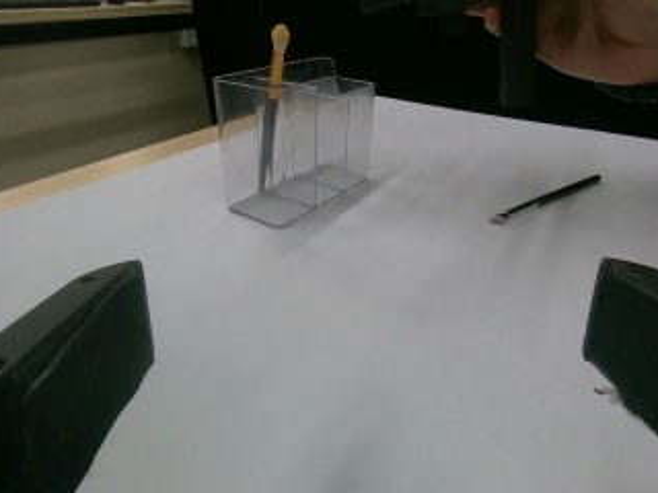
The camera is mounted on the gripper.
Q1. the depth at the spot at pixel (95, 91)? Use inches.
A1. 57.6 inches

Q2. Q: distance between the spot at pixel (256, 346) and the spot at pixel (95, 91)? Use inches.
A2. 60.9 inches

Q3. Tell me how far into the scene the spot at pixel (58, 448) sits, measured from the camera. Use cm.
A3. 6.1 centimetres

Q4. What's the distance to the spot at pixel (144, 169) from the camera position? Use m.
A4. 0.424 metres

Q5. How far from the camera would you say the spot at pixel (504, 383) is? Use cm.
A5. 21.0 centimetres

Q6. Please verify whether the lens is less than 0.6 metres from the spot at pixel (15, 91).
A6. nope

